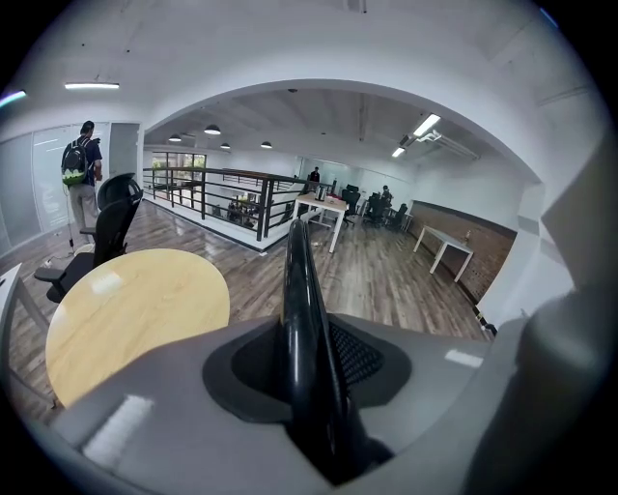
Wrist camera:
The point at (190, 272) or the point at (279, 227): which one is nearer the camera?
The point at (190, 272)
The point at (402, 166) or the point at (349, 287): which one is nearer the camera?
The point at (349, 287)
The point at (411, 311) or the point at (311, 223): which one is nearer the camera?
The point at (411, 311)
